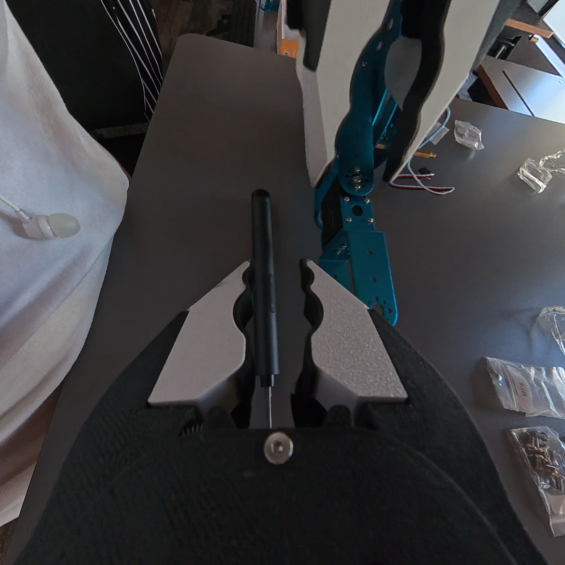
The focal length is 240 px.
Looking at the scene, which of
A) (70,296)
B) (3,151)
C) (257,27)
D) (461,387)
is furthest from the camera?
(257,27)

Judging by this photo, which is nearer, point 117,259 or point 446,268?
point 117,259

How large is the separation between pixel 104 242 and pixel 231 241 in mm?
87

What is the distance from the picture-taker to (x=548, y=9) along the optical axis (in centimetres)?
179.0

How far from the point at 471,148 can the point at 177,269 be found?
1.336 ft

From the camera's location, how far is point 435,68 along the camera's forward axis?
0.12 meters

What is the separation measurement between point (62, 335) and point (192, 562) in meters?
0.15

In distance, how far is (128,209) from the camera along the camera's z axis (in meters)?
0.19

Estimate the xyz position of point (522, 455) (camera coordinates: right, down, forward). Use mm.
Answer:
(178, 129, 176)

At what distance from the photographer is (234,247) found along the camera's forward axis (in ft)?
0.65

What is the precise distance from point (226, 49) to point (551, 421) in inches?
20.38

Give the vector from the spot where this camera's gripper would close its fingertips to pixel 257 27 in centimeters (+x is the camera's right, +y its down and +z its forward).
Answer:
(-10.7, -110.6, 88.6)

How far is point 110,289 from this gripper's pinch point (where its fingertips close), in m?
0.12

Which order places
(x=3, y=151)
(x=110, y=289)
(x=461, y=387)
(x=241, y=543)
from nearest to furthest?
(x=241, y=543) → (x=3, y=151) → (x=110, y=289) → (x=461, y=387)

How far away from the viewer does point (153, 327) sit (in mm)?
163

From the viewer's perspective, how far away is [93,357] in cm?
14.9

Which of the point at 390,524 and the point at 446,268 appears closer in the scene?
the point at 390,524

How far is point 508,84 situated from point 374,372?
2229 mm

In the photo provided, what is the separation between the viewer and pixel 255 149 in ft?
0.81

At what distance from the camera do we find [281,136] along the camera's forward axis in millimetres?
264

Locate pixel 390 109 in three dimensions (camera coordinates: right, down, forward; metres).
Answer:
(0.081, -0.129, 0.177)

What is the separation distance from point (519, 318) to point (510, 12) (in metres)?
0.23

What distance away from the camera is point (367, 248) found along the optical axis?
14.7 cm

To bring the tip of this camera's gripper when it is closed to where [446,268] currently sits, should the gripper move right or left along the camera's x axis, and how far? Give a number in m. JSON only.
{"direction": "right", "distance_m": 0.164}

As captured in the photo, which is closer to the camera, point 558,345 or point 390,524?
point 390,524

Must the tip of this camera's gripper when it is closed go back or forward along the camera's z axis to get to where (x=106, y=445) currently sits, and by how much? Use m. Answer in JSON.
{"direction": "back", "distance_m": 0.099}

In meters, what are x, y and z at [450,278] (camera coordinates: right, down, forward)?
(0.163, -0.004, 0.230)
